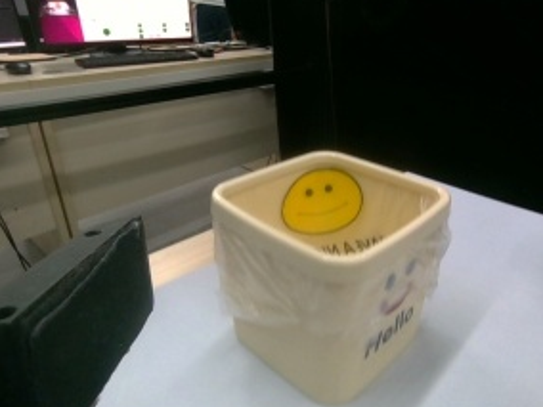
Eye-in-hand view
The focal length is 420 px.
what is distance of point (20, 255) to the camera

Point (20, 255) is at a depth of 139.2 cm.

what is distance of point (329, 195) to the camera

Point (329, 195) is at a depth of 42.7 cm.

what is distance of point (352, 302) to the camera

Point (352, 302) is at a depth of 27.1 cm.

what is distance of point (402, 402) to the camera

Point (402, 402) is at a depth of 32.5 cm.

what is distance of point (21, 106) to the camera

Point (21, 106) is at a depth of 96.5 cm.

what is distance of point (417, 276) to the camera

Point (417, 276) is at a depth of 32.8 cm.

